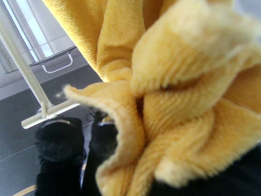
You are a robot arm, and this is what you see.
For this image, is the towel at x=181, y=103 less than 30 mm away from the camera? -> No
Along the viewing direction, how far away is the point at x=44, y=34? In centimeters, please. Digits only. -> 41.3
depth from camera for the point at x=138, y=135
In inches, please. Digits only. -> 2.3
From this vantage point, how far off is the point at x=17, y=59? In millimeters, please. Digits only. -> 237
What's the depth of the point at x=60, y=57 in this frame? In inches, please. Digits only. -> 17.0
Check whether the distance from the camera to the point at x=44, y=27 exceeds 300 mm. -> Yes
